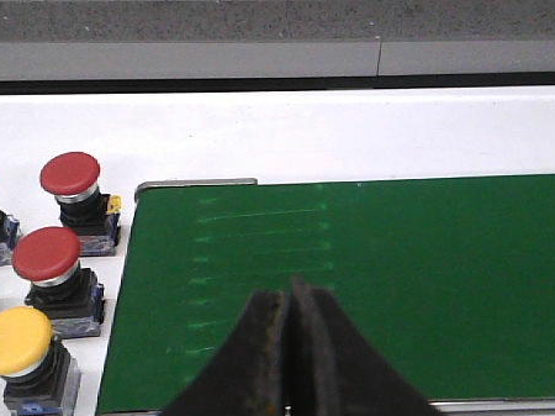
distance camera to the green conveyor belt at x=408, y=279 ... 13.3 in.
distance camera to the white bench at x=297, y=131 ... 20.8 in.
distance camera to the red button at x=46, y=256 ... 13.8 in.
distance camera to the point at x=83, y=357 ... 15.4 in.
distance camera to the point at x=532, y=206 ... 14.6 in.
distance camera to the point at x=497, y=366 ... 11.9 in.
